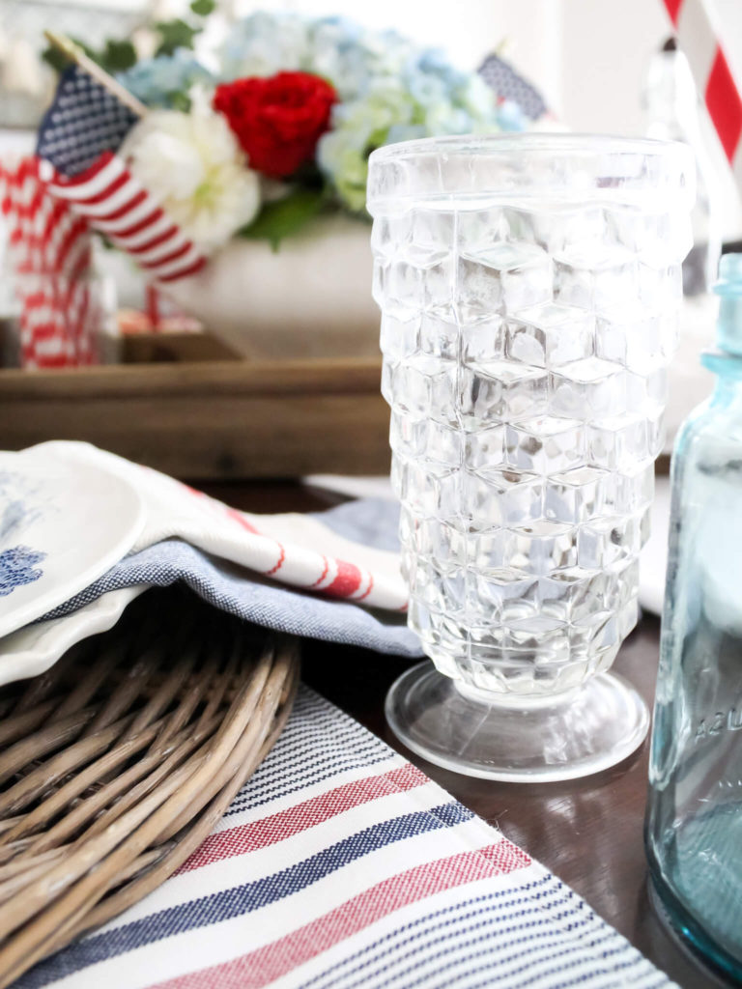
Input: i need the depth for the red and white striped fabric at [247, 533]
(in cm)
Output: about 36.9 cm
Input: Range to the tall textured drinking glass at [527, 431] in cm?
Output: about 32.5 cm
Input: The red and white striped fabric at [247, 533] to the spot at pixel [510, 653], how far in cm?
Output: about 8.2 cm
